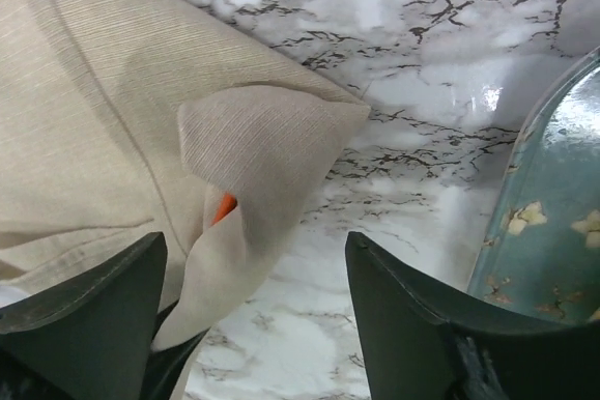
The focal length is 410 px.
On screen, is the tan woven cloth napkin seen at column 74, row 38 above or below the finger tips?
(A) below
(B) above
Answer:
(B)
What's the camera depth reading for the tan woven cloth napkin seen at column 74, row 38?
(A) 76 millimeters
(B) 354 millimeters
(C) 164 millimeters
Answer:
(C)
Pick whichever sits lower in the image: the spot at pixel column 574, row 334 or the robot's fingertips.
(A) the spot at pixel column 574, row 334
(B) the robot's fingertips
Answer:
(A)
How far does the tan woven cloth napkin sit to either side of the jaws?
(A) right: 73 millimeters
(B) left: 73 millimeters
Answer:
(B)
